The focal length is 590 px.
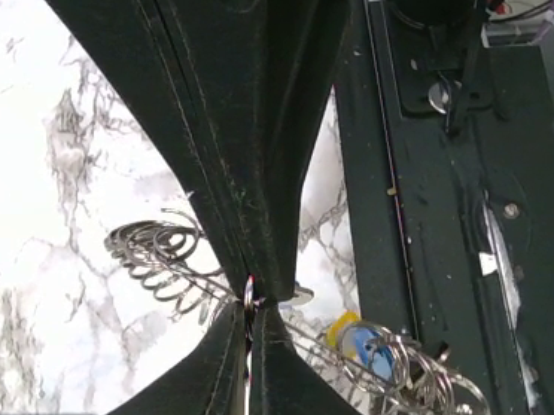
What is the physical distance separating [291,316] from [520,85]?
0.819ft

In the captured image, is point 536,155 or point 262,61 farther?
point 536,155

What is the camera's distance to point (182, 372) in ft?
0.32

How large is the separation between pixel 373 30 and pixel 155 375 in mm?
315

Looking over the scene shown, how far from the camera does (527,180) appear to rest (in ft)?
1.38

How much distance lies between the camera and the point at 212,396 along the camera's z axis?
0.281ft

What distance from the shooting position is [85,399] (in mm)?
372

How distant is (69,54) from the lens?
47.5 cm

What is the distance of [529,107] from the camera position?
1.453ft

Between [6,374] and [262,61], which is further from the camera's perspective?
[6,374]

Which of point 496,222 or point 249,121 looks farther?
point 496,222

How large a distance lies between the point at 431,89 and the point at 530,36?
9.8cm

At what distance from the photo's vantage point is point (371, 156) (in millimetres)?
439

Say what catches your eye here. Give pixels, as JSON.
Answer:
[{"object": "keys", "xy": [370, 350]}]

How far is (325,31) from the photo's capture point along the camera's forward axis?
14.6 centimetres

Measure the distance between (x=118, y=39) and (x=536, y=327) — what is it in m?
0.36

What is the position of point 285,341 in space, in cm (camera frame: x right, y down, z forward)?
(0.2, 2.7, 11.5)

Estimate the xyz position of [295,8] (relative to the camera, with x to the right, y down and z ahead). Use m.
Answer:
(0.004, -0.043, 0.130)
